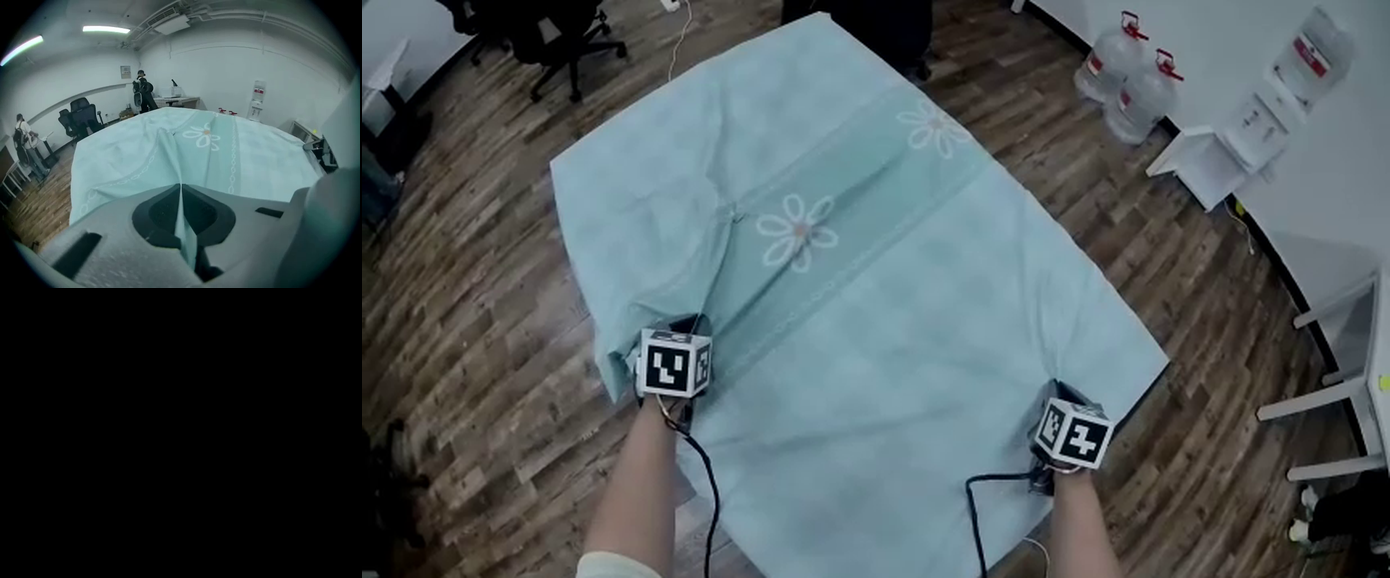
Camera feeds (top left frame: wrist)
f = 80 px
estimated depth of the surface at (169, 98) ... 6.0 feet
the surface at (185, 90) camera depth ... 7.8 feet
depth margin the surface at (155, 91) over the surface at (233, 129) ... 8.7 feet
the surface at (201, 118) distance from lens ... 1.5 feet
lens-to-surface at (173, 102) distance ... 5.1 feet
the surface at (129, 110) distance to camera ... 10.4 feet
